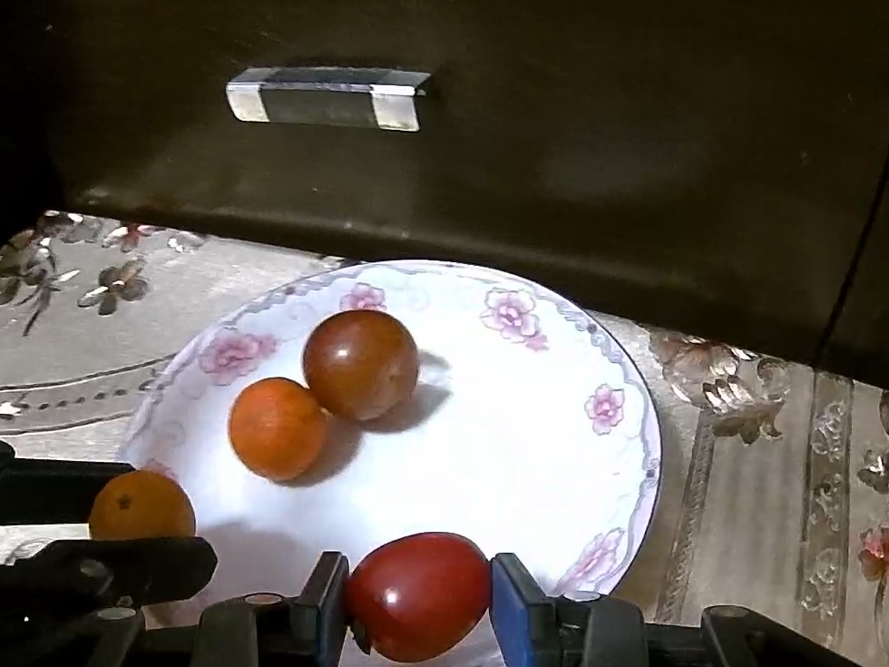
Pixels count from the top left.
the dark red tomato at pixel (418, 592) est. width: 3 centimeters
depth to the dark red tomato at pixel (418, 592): 13 centimeters
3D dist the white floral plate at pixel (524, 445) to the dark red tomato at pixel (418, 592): 12 centimeters
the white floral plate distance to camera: 24 centimeters
